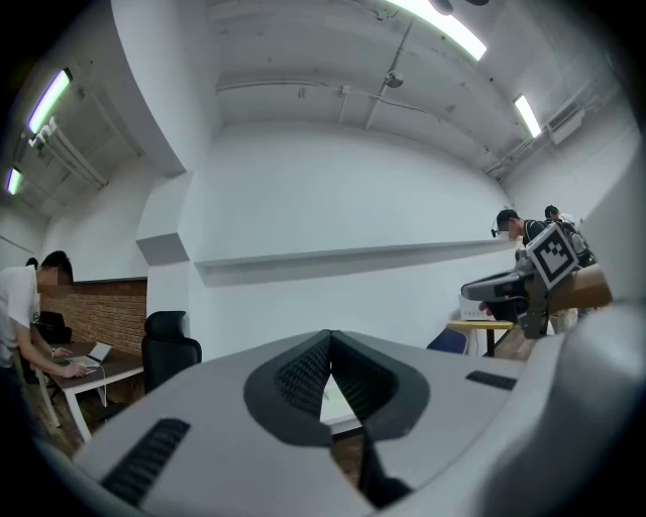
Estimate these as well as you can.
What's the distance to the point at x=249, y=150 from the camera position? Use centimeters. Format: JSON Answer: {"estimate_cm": 113.1}
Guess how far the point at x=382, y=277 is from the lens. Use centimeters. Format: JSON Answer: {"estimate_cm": 118.2}
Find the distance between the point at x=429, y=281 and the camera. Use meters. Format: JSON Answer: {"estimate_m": 1.257}
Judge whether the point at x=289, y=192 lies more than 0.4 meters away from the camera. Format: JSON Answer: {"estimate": true}
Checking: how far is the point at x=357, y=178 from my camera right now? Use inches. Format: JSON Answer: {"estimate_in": 48.4}
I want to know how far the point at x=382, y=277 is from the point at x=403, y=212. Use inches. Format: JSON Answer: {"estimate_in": 23.4}
